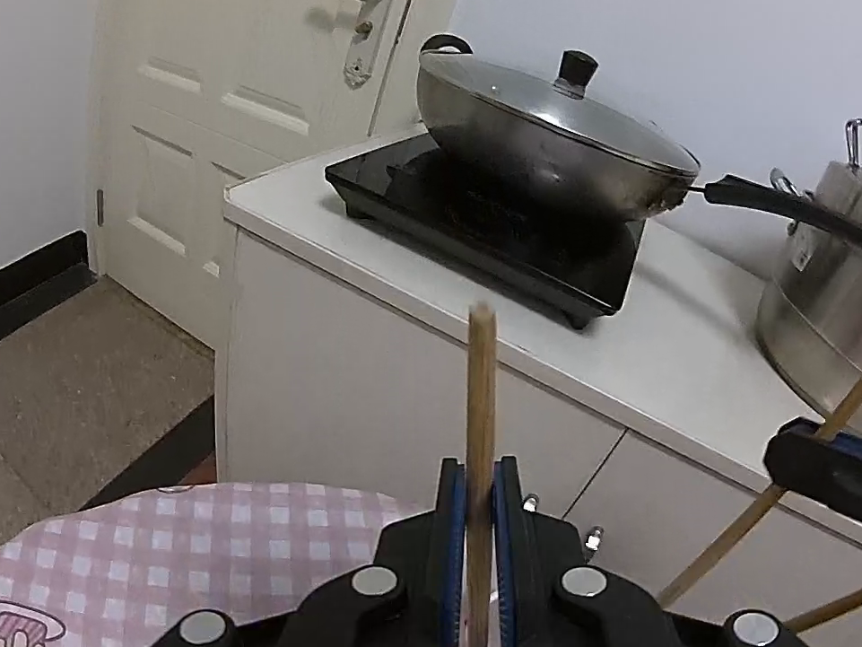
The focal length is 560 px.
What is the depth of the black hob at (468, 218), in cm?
49.5
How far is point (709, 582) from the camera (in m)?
0.454
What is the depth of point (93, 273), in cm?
138.5
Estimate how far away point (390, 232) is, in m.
0.499
